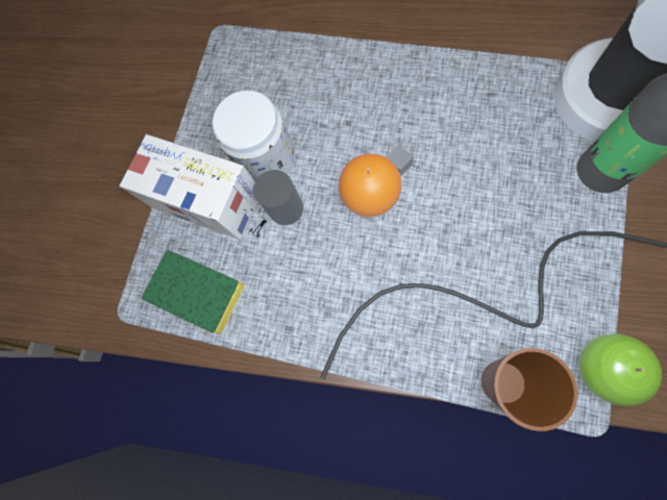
1. What is the distance between the camera and the box located at (192, 185)?
48.3 cm
2. What is the distance between the camera and the jar located at (253, 133)?
46.5 cm
3. What is the distance between the camera and the sponge located at (193, 292)?
50.5 cm
4. What is the distance between the camera and pixel (273, 200)?
48.1 cm
5. What is the distance between the camera and pixel (613, 434)?
122.6 cm
